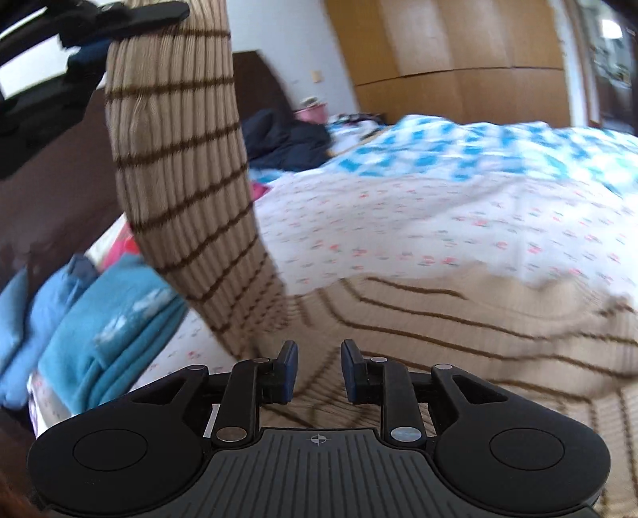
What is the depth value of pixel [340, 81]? 1902mm
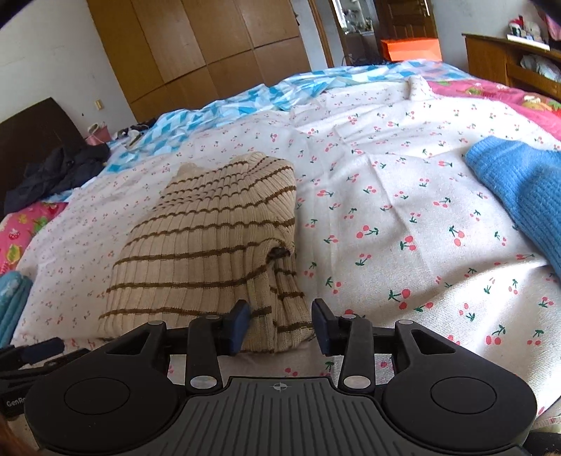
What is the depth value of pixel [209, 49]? 1687mm
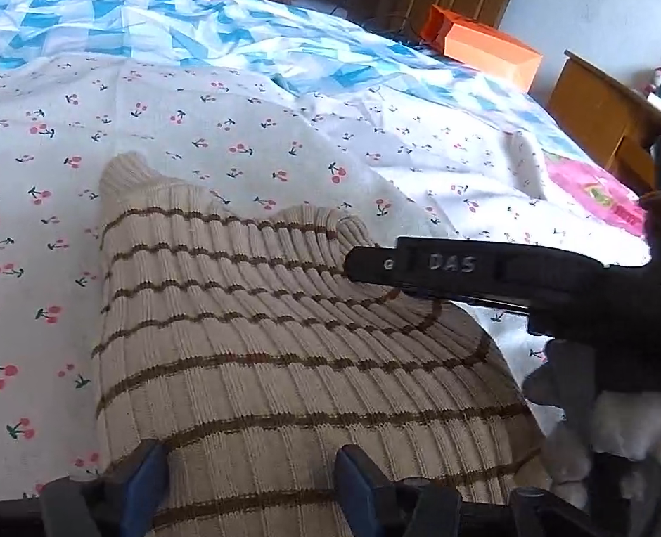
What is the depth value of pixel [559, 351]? 202mm
